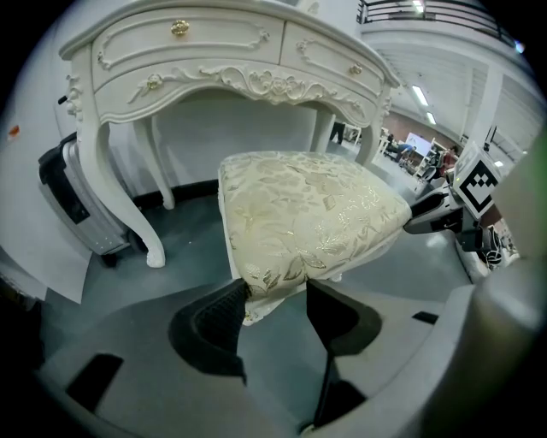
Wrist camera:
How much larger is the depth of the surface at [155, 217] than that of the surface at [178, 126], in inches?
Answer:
5.1 inches.
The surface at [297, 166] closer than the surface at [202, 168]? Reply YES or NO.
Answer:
YES.
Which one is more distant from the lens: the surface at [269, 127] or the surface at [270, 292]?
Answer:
Farther: the surface at [269, 127]
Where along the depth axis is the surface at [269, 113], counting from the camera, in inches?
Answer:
Roughly 22.8 inches.
